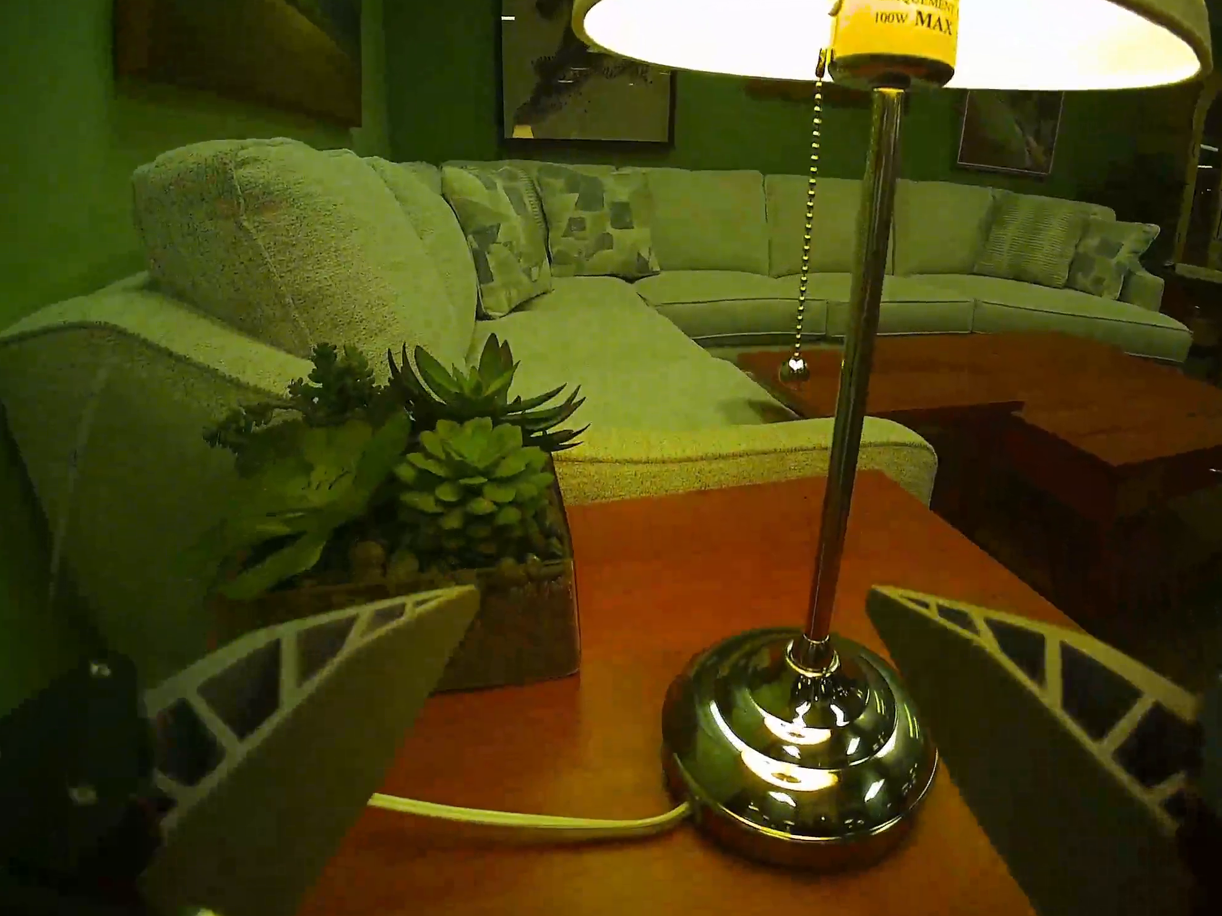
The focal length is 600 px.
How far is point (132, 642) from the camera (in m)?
0.483
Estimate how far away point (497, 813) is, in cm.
26.1
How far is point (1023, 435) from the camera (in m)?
1.188
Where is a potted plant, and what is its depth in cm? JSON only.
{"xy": [410, 484], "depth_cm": 31.2}
